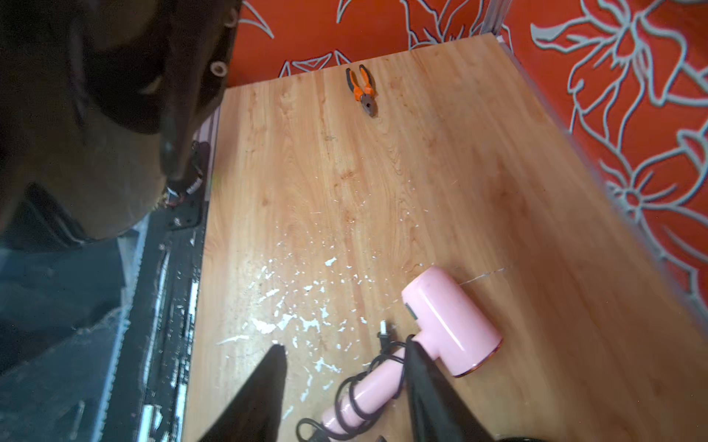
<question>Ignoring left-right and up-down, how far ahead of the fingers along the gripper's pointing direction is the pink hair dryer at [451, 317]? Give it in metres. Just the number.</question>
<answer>0.157</answer>
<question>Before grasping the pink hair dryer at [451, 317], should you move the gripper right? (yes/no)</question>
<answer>yes</answer>
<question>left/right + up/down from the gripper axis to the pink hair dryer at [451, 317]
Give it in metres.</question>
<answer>0.127 to the right, then 0.151 down</answer>
